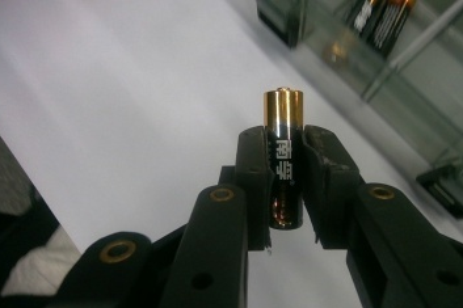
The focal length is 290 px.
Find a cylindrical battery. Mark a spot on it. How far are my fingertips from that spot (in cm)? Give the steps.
Where the fingertips would meet: pixel (285, 173), depth: about 11.2 cm
Cylindrical battery: pixel (283, 125), depth: about 9.1 cm
Ahead = object depth - fingertip depth = 9.1 - 11.2 = -2.1 cm
Right of the fingertips: about -0.2 cm
Down from the fingertips: about -1.7 cm
Total distance = sqrt(ahead^2 + right^2 + down^2) = sqrt((-2.1)^2 + (-0.2)^2 + (-1.7)^2) = 2.7 cm
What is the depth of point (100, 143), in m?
0.16
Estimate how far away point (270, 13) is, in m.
0.14
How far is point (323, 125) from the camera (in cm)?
14.8
